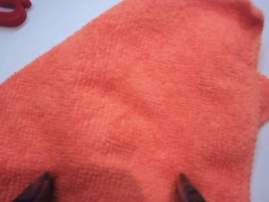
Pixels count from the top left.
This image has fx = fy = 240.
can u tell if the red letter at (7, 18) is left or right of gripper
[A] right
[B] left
B
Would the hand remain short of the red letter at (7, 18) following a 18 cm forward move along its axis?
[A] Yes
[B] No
B
